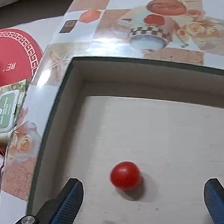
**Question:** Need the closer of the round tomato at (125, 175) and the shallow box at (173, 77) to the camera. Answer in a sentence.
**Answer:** Comparing how far the round tomato at (125, 175) and the shallow box at (173, 77) are from the camera, the nearer is the round tomato.

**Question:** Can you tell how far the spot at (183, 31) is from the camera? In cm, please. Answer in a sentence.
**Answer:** In this image, the depth of the spot at (183, 31) is roughly 20.9 cm.

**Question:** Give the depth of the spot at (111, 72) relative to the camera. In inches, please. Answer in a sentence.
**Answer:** Along the camera's viewing axis, the spot at (111, 72) is 7.3 in out.

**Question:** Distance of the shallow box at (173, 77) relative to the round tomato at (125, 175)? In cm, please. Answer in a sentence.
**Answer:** From the round tomato at (125, 175) to the shallow box at (173, 77) it is 9.5 cm.

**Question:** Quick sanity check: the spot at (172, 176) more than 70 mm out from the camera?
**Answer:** yep

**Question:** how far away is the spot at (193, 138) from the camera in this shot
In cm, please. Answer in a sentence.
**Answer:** The range from the camera to the spot at (193, 138) is 15.8 cm.

